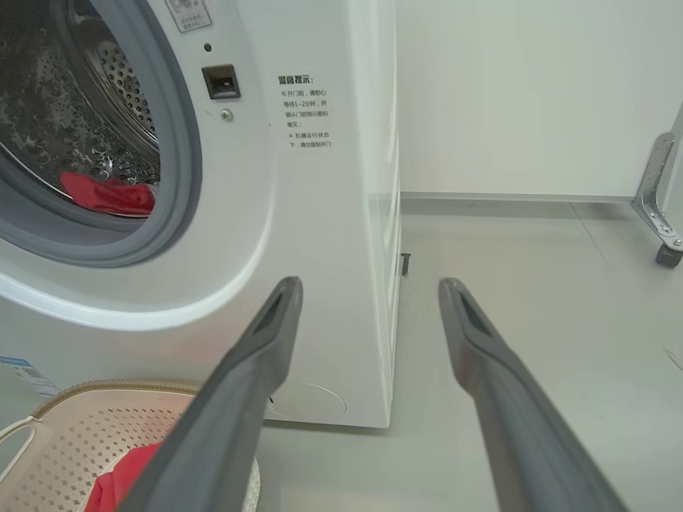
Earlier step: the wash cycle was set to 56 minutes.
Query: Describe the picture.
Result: An open gripper faces a white front-loading washing machine with red cloth in its drum, beside a basket that also holds something red.
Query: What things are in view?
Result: Washing machine, red cloth, laundry basket, white panel, castor leg, gripper fingers
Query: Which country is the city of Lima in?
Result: Lima is in Peru.
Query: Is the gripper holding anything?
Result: No, the gripper's fingers are open and empty.
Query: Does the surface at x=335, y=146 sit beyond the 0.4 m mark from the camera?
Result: No
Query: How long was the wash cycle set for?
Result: The wash cycle was set for 56 minutes.
